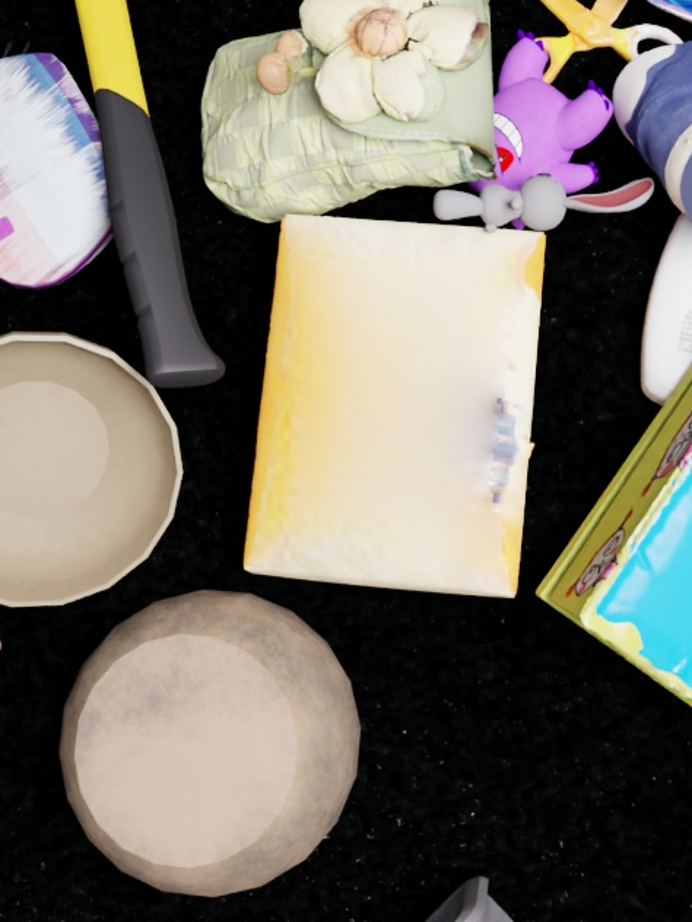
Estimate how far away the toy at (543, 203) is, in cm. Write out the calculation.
Opposite edges: (433, 200), (648, 200)
Actual size ≈ 11.2 cm
Apparent size = 648 − 433 = 215 px
Focal length ≈ 1340 px
Distance = focal length × actual size / apparent size = 1340 × 11.2 / 215 = 69.8 cm
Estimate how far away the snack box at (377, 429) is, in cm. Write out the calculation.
Opposite edges: (415, 222), (379, 586)
Actual size ≈ 19.7 cm
Apparent size = √((415 − 379)² + (586 − 222)²) = 366 px
Distance = focal length × actual size / apparent size = 1340 × 19.7 / 366 = 72.1 cm
